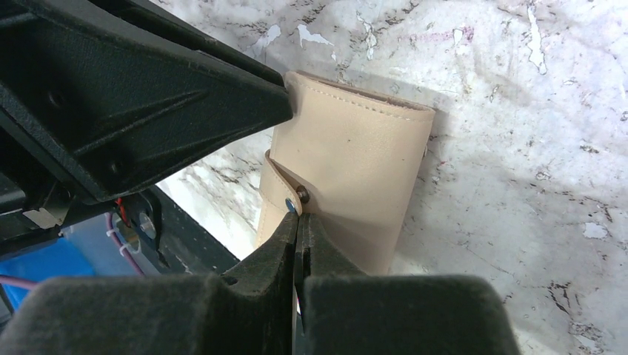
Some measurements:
The wallet @ [345, 153] sits on which side of the fingers, left or right?
Answer: right
What advance is still needed to bring the fingertips level with the wallet @ [345, 153]? I need it in centimetres. A rough figure will do. Number only.
Answer: 1
